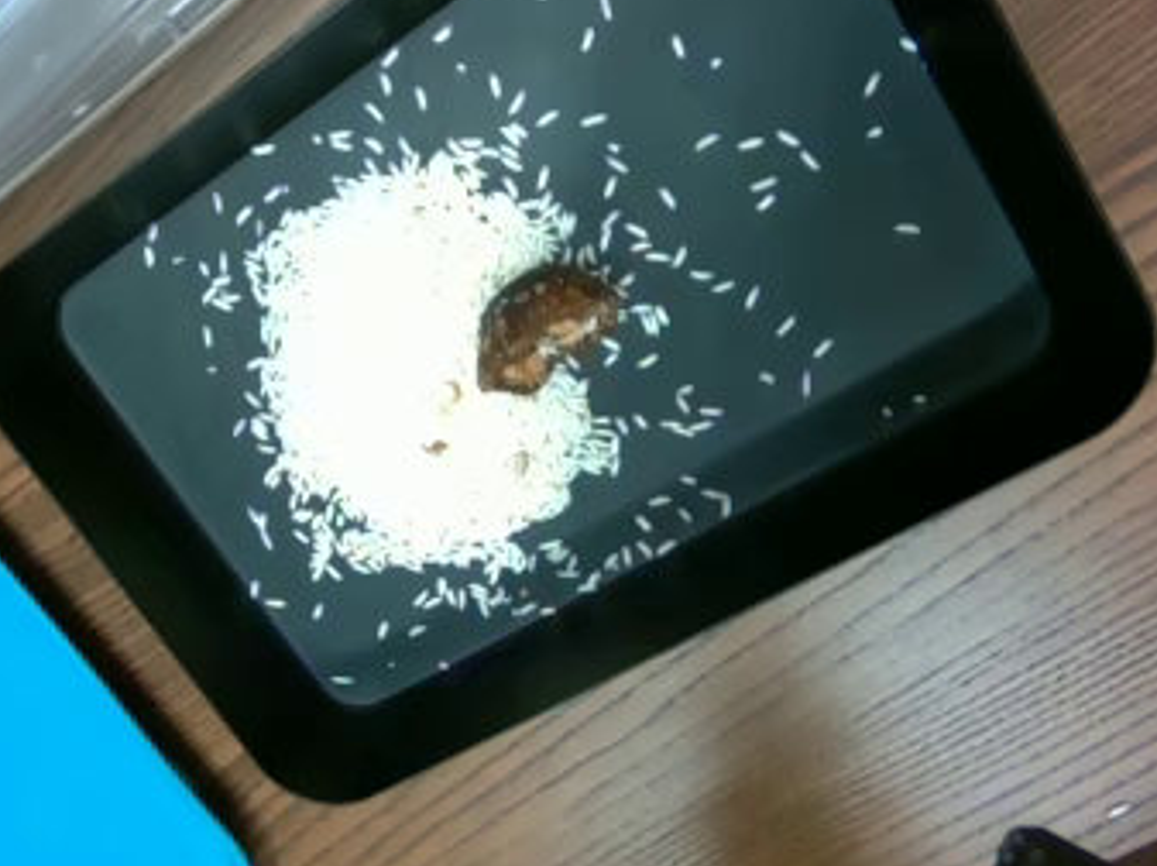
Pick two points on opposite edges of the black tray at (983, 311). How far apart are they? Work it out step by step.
Physical size: about 28.0 cm
Edges: (83, 524), (1011, 46)
Apparent size = sqrt((1011 - 83)^2 + (524 - 46)^2) = 1044 px
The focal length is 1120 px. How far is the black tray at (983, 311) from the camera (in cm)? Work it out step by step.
Depth = focal length * physical size / apparent size = 1120 * 28.0 / 1044 = 30.0 cm
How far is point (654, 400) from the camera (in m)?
0.322
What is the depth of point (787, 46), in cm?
28.6
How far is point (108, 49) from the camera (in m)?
0.301
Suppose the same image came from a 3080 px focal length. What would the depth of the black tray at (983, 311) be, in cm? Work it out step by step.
Depth = focal length * physical size / apparent size = 3080 * 28.0 / 1044 = 82.6 cm
